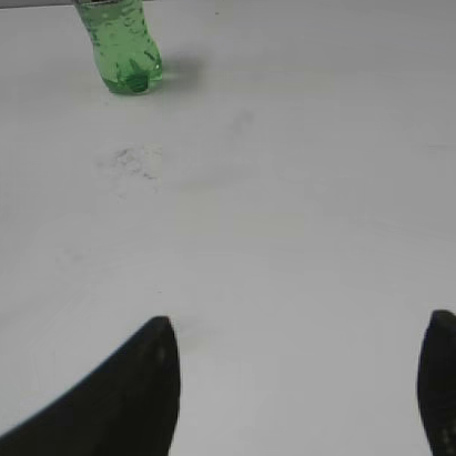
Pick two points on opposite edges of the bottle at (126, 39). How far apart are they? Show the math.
True size ≈ 5.2 cm
Opposite edges: (93, 51), (148, 32)
Apparent size = √((148 - 93)² + (51 - 32)²) = 58 px
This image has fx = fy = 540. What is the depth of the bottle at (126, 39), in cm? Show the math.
Distance = focal length · true size / apparent size = 540 · 5.2 / 58 = 48.4 cm
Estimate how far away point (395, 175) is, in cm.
45.9
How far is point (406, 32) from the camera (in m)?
0.580
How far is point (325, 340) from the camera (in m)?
0.370
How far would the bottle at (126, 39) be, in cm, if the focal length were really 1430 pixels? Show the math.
Distance = focal length · true size / apparent size = 1430 · 5.2 / 58 = 128.2 cm
